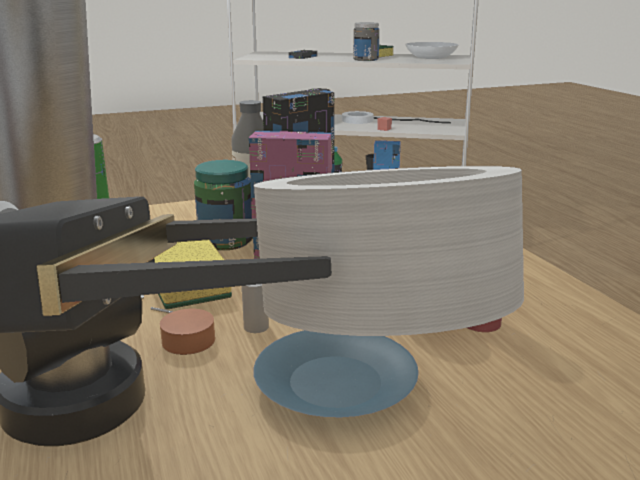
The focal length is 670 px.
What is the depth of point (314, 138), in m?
0.761
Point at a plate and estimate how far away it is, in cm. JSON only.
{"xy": [335, 373], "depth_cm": 59.2}
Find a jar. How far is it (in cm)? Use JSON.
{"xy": [223, 196], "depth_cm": 83.5}
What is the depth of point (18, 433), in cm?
50.4
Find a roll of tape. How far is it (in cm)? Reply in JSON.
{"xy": [396, 248], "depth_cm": 21.1}
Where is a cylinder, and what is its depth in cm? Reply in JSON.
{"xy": [254, 309], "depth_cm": 65.7}
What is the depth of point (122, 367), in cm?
54.5
